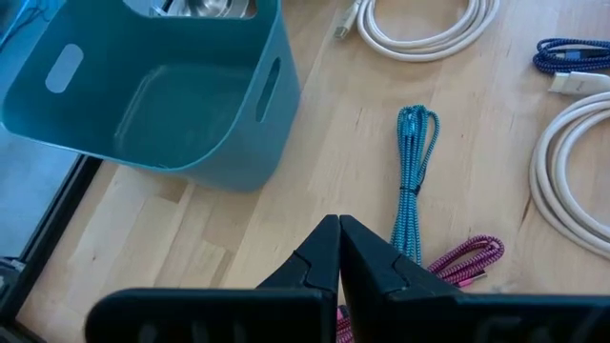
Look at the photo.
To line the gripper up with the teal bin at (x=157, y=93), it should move 21.9 centimetres to the left and 1.6 centimetres up.
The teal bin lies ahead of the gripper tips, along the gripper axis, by 33.9 centimetres.
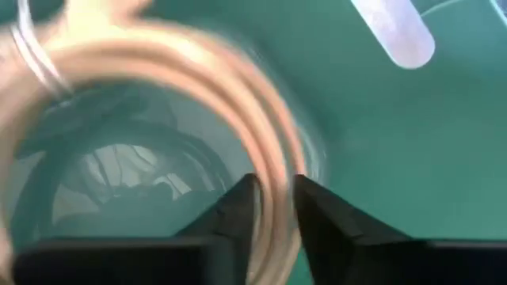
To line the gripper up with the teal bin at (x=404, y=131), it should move 7.4 centimetres to the right and 1.1 centimetres up.
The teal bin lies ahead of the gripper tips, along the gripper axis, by 4.1 centimetres.
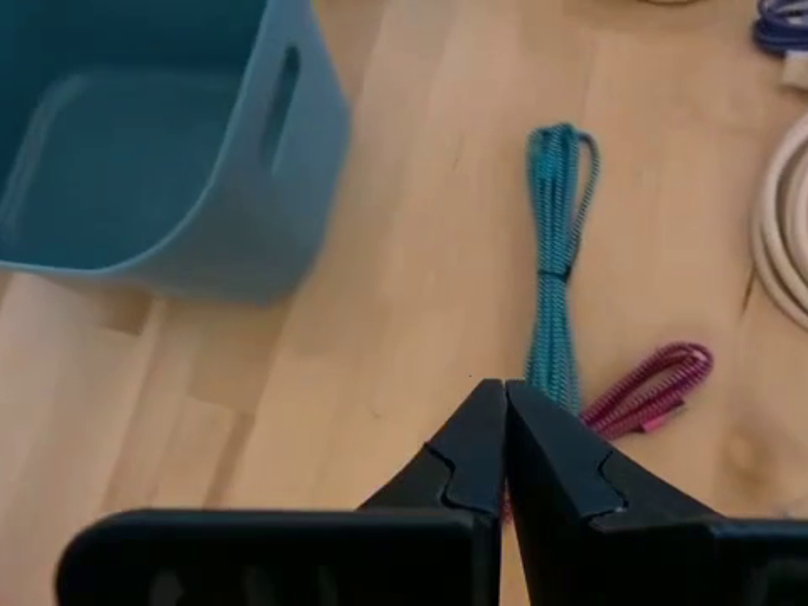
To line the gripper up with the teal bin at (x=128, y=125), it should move 23.7 centimetres to the left and 4.7 centimetres up.
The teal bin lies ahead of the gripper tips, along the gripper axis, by 30.3 centimetres.
